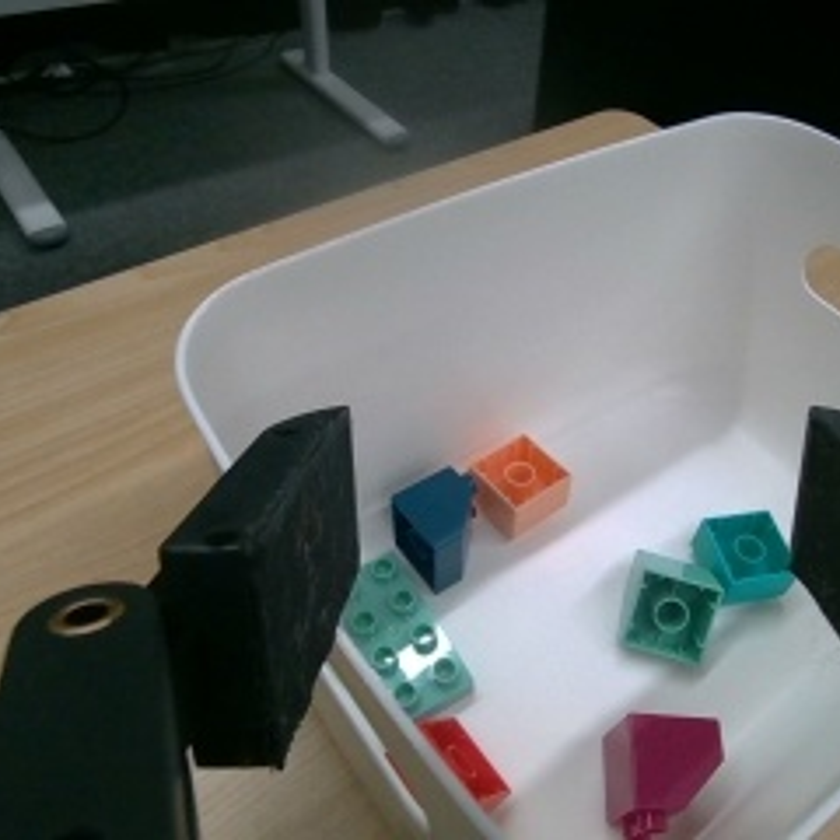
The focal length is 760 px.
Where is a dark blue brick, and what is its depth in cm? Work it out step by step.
Position in the image: (439, 519)
Opposite edges: (424, 581), (438, 470)
Span in the image = √((438 − 424)² + (581 − 470)²) = 112 px
Real span ≈ 4.4 cm
Distance = focal length × real span ÷ span in the image = 760 × 4.4 ÷ 112 = 29.9 cm
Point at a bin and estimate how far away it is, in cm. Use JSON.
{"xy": [603, 299], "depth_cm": 32.2}
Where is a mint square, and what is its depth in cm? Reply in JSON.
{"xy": [670, 607], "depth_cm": 29.7}
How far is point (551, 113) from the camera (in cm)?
146.3
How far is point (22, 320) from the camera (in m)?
0.382
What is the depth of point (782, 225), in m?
0.319
